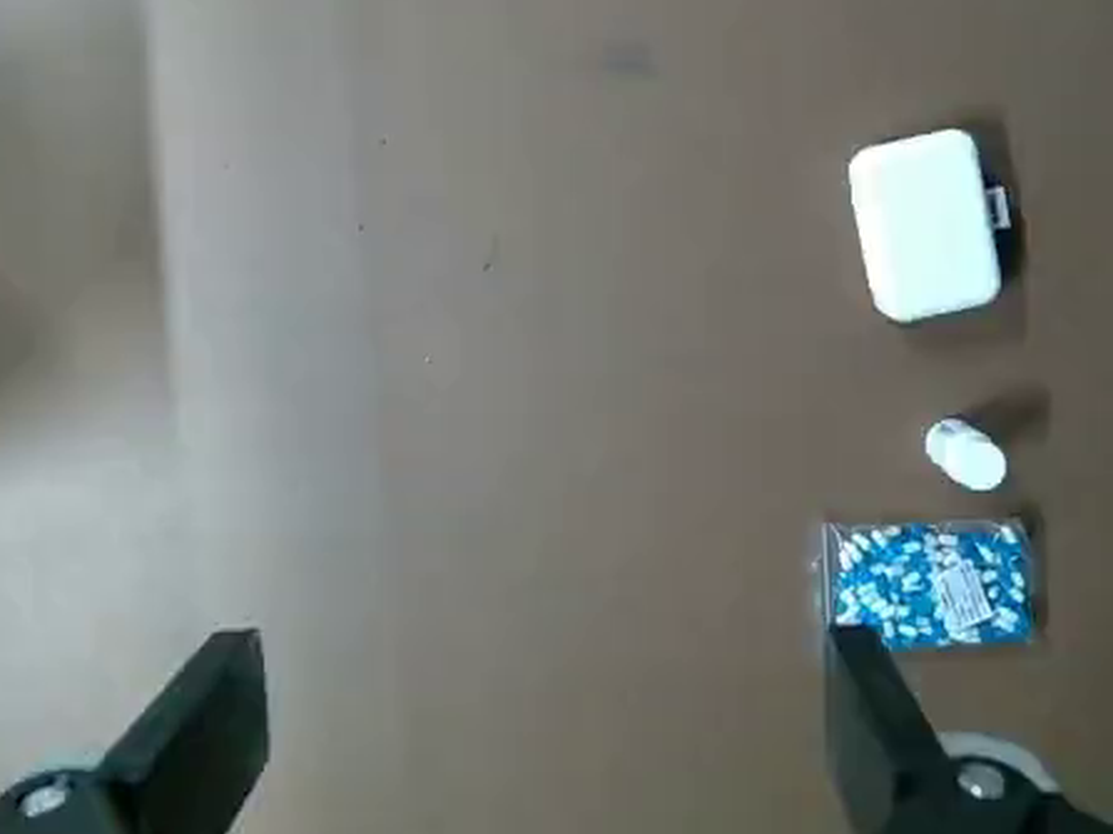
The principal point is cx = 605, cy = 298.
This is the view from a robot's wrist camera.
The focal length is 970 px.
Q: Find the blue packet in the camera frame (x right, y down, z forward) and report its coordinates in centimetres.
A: [21.5, 18.7, 62.4]
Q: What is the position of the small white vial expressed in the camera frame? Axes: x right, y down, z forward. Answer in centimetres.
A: [21.6, 9.2, 58.7]
